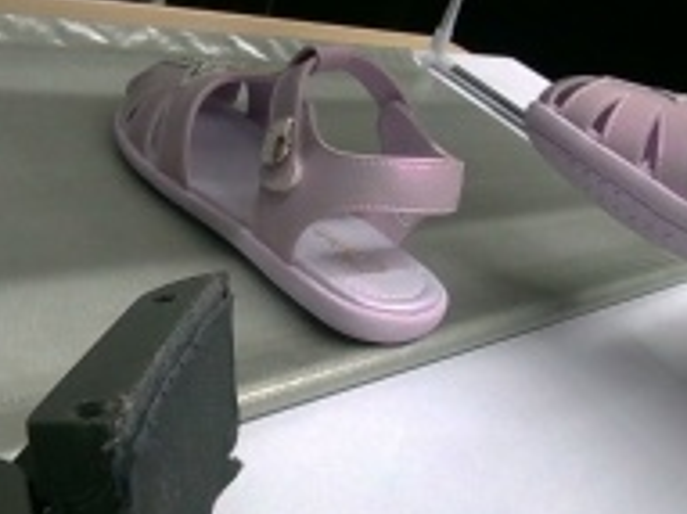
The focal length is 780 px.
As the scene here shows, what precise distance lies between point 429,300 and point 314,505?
85 millimetres

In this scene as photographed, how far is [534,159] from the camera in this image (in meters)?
0.468

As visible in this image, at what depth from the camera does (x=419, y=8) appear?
5.642ft

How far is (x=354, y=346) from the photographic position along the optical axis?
258 mm

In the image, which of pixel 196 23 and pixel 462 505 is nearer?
pixel 462 505

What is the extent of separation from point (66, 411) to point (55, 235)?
0.207 meters

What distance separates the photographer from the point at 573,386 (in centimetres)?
28.7

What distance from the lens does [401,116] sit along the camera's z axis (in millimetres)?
290

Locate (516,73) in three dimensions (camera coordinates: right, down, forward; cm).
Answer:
(14.0, -14.7, 62.1)

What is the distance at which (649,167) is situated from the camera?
25.5cm

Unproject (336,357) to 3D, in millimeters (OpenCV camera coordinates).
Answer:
(-2, 32, 250)

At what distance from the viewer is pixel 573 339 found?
0.317m

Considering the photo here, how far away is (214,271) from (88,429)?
8.18 inches

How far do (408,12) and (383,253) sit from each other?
1558 mm

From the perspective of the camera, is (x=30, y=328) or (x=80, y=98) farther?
(x=80, y=98)

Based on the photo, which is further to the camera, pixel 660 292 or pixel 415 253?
pixel 660 292

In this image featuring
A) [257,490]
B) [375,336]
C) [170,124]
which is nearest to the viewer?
[257,490]

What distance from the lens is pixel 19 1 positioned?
422 millimetres

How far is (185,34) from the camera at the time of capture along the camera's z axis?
44.7cm

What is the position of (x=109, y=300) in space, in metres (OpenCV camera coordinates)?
(-0.071, 0.013, 0.247)

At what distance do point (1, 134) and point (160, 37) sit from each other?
0.149 meters

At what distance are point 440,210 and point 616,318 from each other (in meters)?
0.139

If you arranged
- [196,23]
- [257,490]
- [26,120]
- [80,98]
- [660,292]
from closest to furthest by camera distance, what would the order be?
1. [257,490]
2. [26,120]
3. [80,98]
4. [660,292]
5. [196,23]
